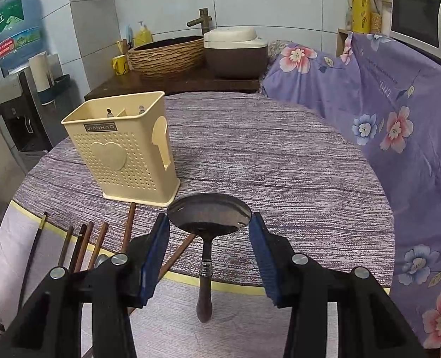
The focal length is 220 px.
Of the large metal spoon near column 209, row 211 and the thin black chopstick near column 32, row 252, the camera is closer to the large metal spoon.
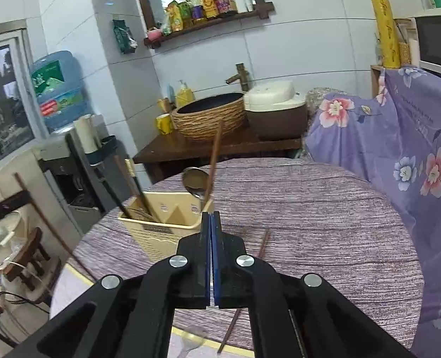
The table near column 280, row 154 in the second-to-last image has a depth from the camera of 39.1 cm.
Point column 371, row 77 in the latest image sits 89.8 cm from the camera.
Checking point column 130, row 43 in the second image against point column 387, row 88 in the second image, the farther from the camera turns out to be point column 130, row 43 in the second image.
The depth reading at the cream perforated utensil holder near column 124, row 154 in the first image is 25.5 cm.
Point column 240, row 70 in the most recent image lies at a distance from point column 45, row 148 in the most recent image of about 110.1 cm.
